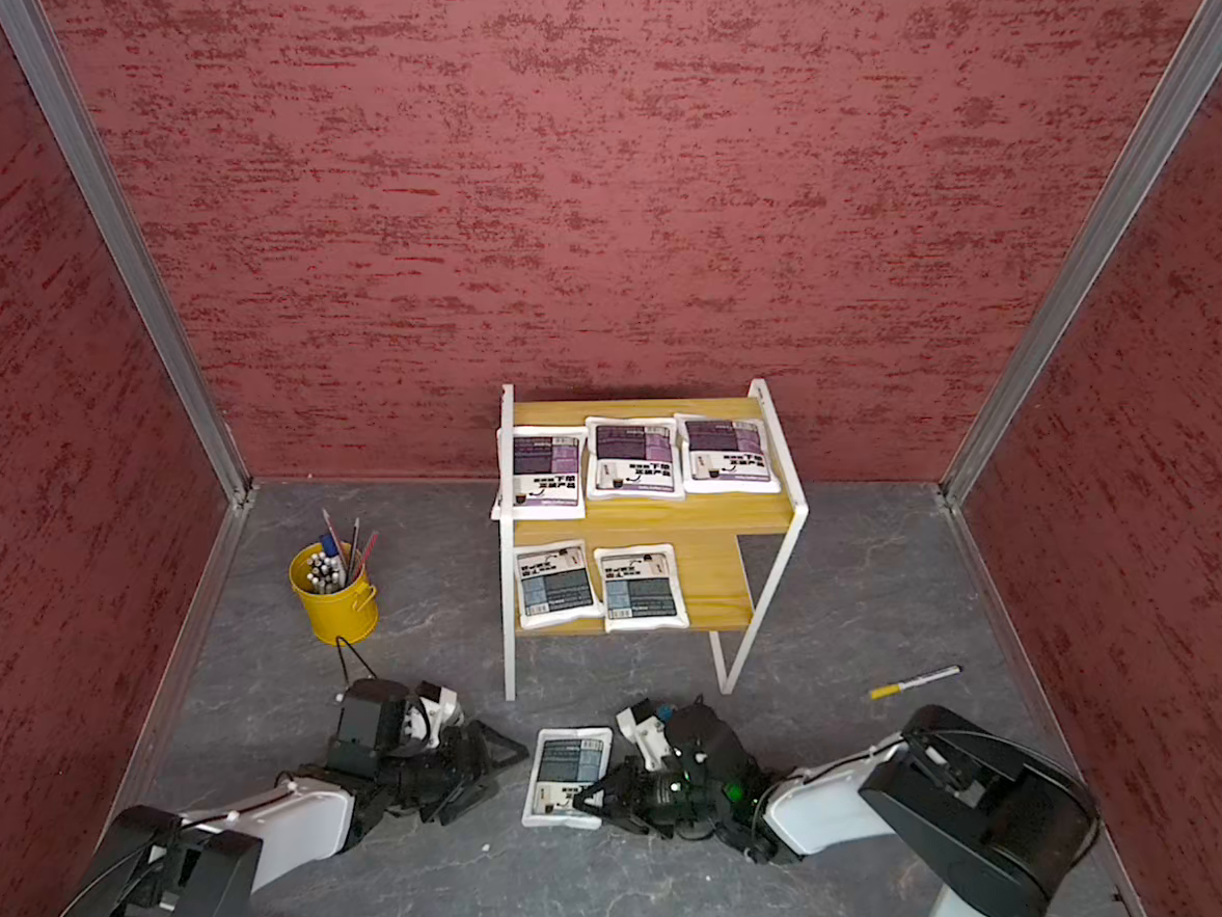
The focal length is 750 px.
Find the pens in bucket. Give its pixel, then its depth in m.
(336, 564), 1.000 m
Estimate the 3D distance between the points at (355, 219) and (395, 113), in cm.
14.3
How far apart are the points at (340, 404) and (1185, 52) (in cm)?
109.6
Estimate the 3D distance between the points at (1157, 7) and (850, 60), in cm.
30.4
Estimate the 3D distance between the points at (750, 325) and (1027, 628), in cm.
60.1
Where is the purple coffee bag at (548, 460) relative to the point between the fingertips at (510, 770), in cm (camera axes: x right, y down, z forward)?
4.7, -34.7, -10.7
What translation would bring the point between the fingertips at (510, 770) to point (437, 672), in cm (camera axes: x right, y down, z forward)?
-10.8, -9.2, 13.9
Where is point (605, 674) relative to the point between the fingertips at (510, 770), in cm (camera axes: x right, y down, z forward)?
11.9, -8.9, 13.7
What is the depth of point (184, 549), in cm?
112.5
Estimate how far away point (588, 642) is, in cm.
103.8
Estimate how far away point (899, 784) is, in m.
0.511
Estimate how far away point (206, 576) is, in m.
1.176
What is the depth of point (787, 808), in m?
0.657
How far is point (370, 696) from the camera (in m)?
0.727
